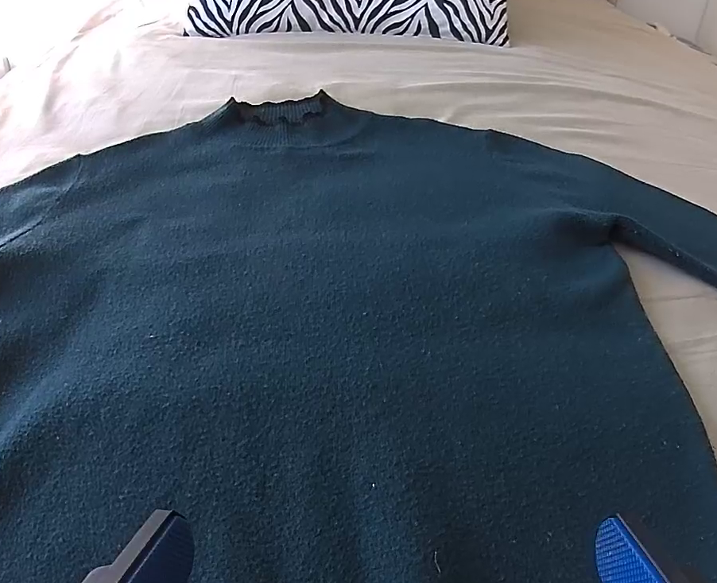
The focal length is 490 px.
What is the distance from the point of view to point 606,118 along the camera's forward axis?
0.59m

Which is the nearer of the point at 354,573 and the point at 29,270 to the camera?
the point at 354,573

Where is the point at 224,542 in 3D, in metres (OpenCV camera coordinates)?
(-0.059, 0.104, 0.183)

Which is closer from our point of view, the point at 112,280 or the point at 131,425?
the point at 131,425

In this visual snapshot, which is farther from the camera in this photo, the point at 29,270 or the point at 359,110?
the point at 359,110

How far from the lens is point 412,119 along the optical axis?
494mm

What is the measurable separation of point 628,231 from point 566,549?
0.27 metres

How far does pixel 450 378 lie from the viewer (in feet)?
0.82

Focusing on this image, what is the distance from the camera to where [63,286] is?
307 mm

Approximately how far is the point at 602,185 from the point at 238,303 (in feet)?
1.11

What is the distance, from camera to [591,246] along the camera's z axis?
340mm

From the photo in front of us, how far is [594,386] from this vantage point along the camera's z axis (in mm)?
242

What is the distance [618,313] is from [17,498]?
0.37m

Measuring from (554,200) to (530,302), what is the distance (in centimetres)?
13.4

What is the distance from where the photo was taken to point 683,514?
0.18 m

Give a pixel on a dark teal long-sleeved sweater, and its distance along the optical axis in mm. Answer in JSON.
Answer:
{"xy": [327, 356], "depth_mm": 262}

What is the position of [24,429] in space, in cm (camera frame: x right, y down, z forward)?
(-18.7, 6.6, 21.8)

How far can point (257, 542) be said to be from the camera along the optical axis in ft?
0.60
